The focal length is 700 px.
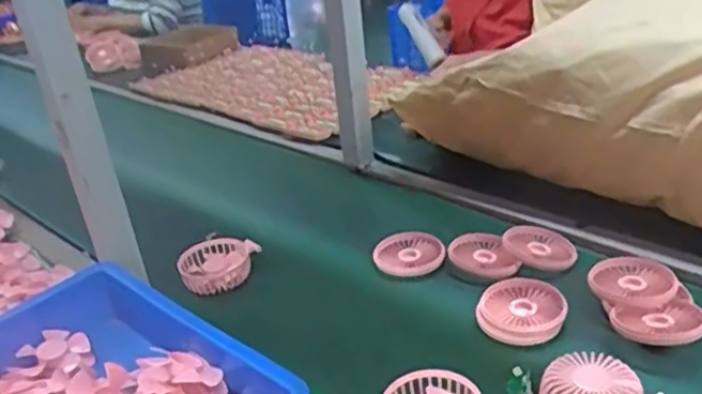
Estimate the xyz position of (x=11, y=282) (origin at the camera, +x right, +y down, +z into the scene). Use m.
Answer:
(-0.485, 0.122, 0.995)

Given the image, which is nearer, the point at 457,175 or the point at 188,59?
the point at 457,175

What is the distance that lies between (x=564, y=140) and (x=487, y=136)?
0.119 m

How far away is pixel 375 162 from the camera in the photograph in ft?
3.908

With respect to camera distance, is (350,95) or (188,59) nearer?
(350,95)

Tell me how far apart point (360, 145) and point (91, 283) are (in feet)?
1.622

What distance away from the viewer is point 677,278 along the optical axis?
758mm

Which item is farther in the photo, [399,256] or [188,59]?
[188,59]

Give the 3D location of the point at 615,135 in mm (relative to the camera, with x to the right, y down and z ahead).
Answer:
(325, -75, 854)

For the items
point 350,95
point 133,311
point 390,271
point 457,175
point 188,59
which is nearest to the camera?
point 133,311

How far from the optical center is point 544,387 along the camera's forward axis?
2.114 feet

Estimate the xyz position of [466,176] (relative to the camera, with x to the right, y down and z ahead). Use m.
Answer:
(0.210, -0.038, 1.271)

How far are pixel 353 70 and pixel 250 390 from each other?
555mm

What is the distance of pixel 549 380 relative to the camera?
646 mm

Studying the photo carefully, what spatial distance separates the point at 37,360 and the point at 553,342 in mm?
568

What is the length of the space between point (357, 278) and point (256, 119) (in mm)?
763

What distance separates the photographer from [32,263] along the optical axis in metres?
1.064

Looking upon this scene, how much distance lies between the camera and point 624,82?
852 millimetres

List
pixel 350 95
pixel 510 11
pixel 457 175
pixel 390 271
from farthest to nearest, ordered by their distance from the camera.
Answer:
pixel 510 11, pixel 457 175, pixel 350 95, pixel 390 271

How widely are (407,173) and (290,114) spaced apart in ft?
1.444

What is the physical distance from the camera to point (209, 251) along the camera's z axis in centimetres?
96.6

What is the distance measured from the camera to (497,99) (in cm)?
97.5

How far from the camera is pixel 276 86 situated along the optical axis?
178.6cm
